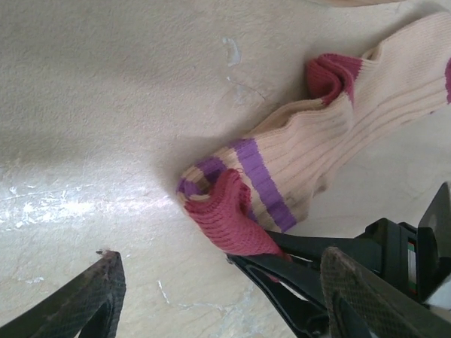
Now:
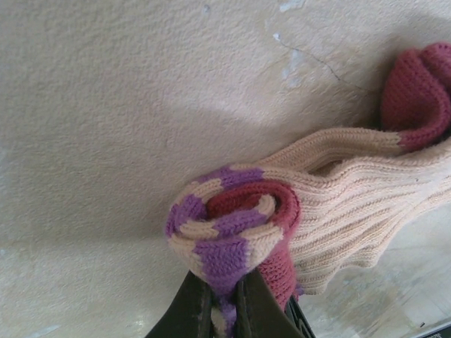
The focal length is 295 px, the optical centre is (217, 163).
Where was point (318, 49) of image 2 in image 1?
[251, 83]
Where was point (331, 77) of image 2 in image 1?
[260, 98]
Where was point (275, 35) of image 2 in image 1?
[228, 77]
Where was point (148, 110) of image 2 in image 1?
[167, 118]
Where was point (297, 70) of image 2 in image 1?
[241, 94]
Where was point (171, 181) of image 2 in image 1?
[179, 160]
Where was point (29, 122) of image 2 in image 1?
[111, 125]
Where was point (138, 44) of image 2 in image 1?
[163, 85]
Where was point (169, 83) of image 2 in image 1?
[177, 104]
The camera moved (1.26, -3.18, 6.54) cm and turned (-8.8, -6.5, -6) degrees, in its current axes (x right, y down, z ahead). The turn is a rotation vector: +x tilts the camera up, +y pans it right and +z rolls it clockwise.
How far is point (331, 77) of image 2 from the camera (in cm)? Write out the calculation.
Same point in image 1: (260, 98)
Lens distortion: small
Without the rotation = (260, 98) rotated by (8.8, 6.5, 6) degrees = (307, 53)
Parallax in x = 307 - 331 = -24 px
Pixels from centre = 307 - 217 = 90 px
Depth = (focal length * move right - pixels from centre * move ahead) / parallax = (295 * 1.26 - 90 * 6.54) / (-24) = (371.7 - 588.6) / (-24) = -216.9 / (-24) = 9.0 cm
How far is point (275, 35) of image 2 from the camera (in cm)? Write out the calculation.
Same point in image 1: (228, 77)
Lens distortion: small
Without the rotation = (228, 77) rotated by (8.8, 6.5, 6) degrees = (276, 27)
Parallax in y = 27 - 35 = -8 px, too small to triangulate
Depth ~ 7.6 cm
